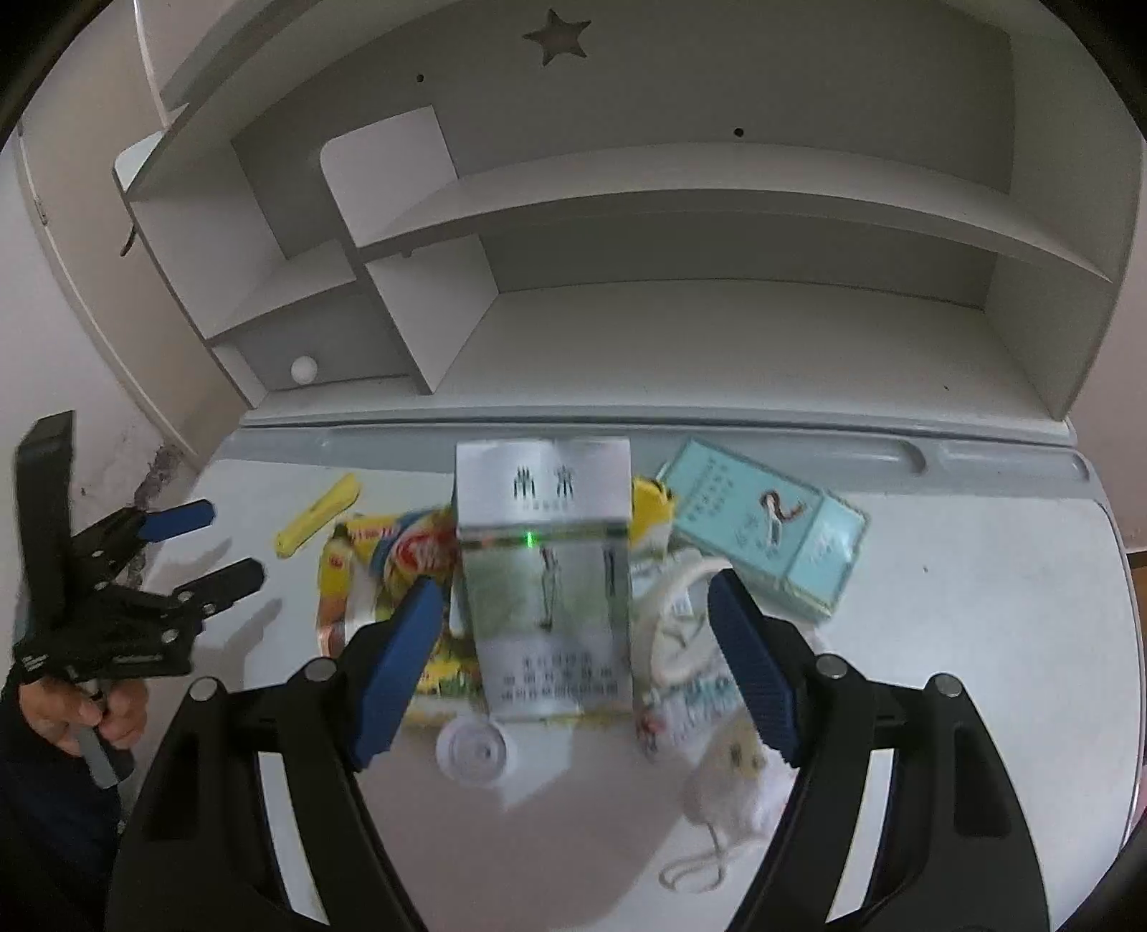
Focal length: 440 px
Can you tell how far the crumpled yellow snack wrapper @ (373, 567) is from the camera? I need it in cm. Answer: 15.4 cm
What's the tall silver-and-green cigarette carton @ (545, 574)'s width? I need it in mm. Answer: 54 mm
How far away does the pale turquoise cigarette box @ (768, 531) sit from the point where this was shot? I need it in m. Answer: 0.175 m
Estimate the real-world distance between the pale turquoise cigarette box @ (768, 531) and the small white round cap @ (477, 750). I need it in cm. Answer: 15.1 cm
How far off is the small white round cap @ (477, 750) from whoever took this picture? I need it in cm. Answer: 14.8 cm
